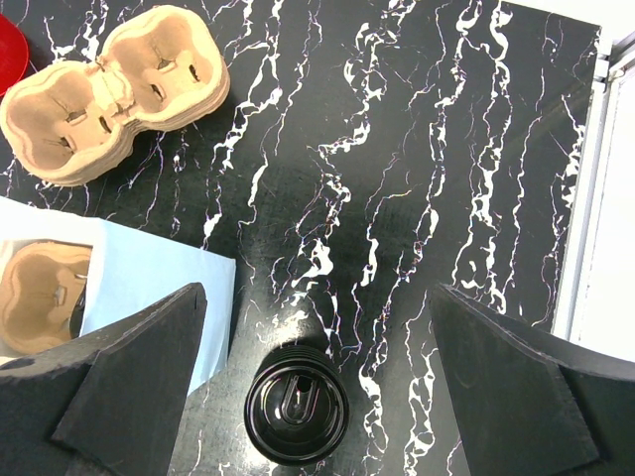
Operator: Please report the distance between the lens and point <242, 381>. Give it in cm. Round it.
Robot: 40
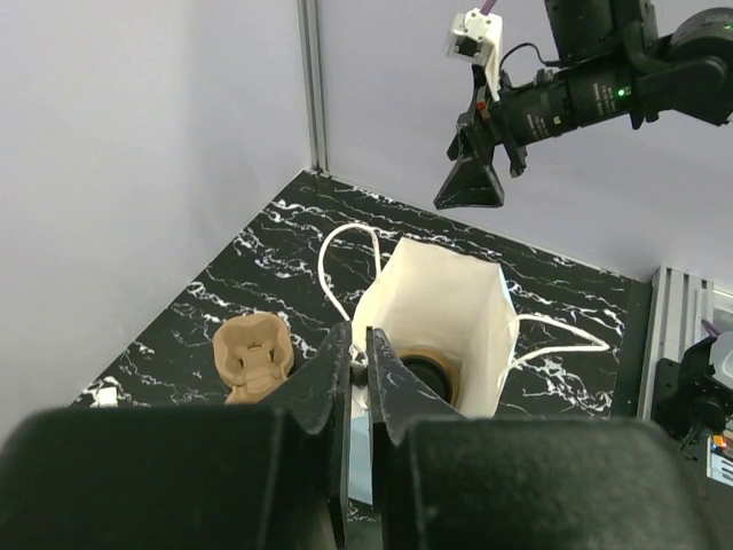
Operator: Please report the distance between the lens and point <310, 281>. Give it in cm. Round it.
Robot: 80
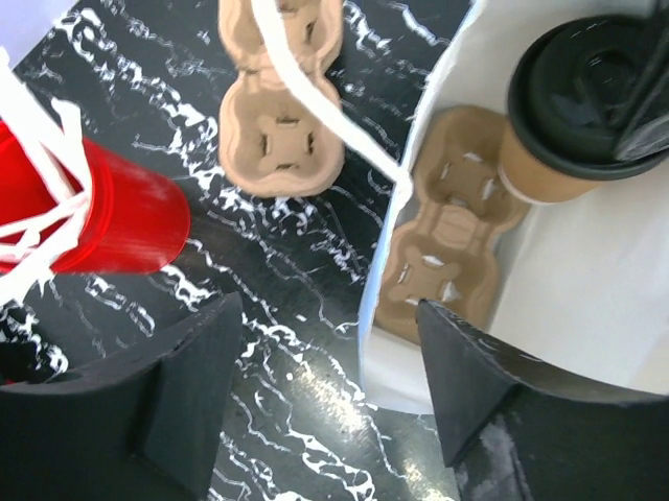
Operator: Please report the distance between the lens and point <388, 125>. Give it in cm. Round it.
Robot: 41
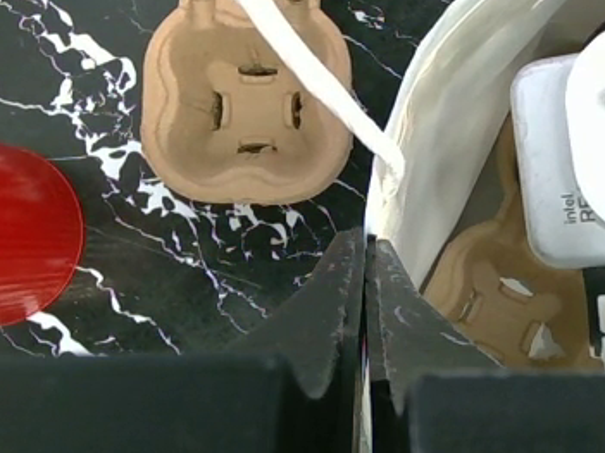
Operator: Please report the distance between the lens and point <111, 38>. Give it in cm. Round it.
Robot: 42
